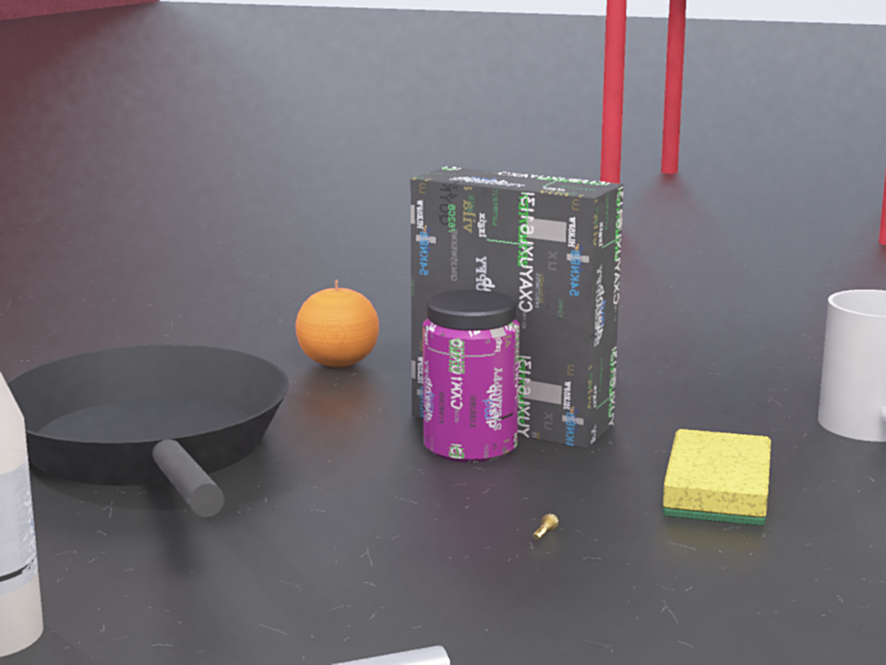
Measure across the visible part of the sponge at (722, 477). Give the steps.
Actual span ≈ 7.2 cm
Edge pixels: (667, 472), (767, 481)
Span in pixels = sqrt((767 - 667)^2 + (481 - 472)^2) = 100 px
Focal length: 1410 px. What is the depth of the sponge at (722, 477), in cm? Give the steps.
Distance from the camera = focal length * actual span / span in pixels = 1410 * 7.2 / 100 = 101.5 cm
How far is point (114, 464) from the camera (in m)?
1.06
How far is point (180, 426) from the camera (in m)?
1.20
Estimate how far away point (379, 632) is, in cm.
87.0
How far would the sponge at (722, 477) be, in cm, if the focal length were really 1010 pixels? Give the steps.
Distance from the camera = focal length * actual span / span in pixels = 1010 * 7.2 / 100 = 72.7 cm
